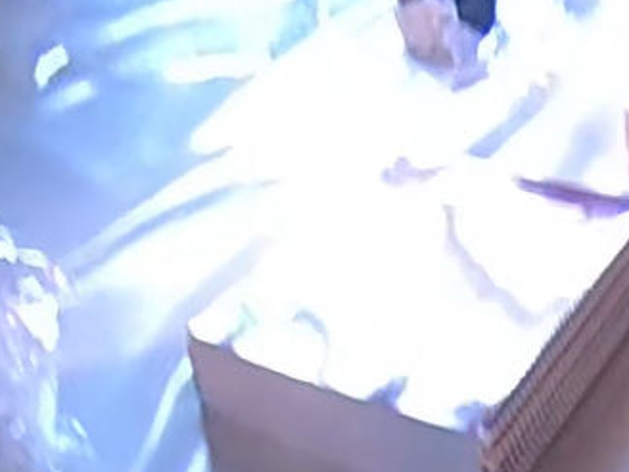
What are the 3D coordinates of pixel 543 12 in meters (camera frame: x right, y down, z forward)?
(0.204, -0.196, 0.972)

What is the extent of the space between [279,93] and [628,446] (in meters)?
0.54

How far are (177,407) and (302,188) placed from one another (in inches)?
8.63

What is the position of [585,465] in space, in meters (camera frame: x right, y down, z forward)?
(0.152, 0.128, 0.596)

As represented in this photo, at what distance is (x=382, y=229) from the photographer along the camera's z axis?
77.6 cm

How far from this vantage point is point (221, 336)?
648mm

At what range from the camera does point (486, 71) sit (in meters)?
0.98

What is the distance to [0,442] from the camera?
1.908 feet

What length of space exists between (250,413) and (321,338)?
2.44 inches

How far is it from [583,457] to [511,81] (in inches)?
17.68

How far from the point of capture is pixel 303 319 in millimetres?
675

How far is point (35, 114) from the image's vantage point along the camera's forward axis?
1.06 meters

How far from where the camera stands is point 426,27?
102.7cm

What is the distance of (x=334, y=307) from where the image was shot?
2.255ft

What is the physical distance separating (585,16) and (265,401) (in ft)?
1.68

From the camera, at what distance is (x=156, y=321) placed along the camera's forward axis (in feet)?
2.54

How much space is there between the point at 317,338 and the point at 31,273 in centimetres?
16.6

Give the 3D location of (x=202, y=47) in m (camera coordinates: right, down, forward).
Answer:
(-0.104, -0.180, 1.108)
